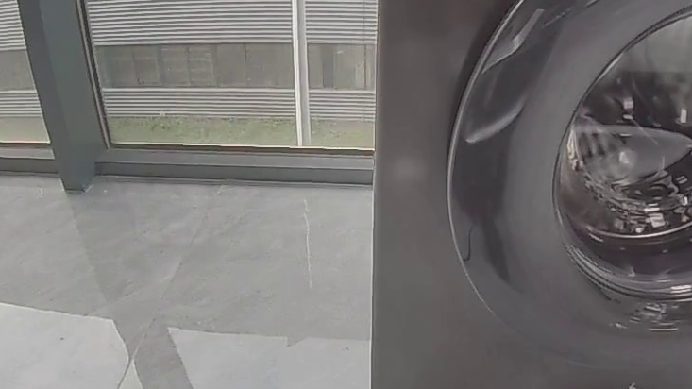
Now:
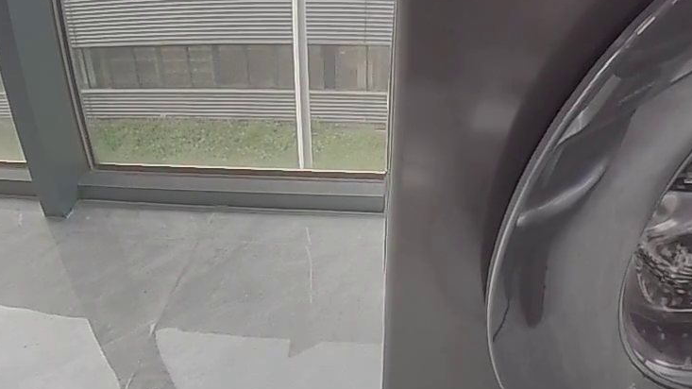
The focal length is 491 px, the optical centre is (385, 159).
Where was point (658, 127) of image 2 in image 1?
[563, 59]
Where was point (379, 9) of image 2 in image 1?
[371, 10]
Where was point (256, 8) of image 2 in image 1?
[258, 7]
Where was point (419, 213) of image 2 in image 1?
[398, 130]
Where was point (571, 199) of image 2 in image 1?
[503, 111]
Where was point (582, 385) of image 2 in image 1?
[531, 278]
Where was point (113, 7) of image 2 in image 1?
out of view
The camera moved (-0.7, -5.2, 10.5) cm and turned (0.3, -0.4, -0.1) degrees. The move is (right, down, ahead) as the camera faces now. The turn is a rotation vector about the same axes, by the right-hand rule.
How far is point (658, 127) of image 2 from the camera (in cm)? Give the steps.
In image 1: (563, 59)
Lens distortion: too large to triangulate
Depth by eye ≈ 21.9 cm
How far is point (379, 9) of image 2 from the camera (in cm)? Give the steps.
In image 1: (371, 10)
Lens distortion: small
Without the rotation = (371, 10) rotated by (-0.3, 0.4, 0.1) degrees = (375, 13)
Parallax in x = 375 − 379 = -4 px, too small to triangulate
Depth by eye ≈ 96.2 cm
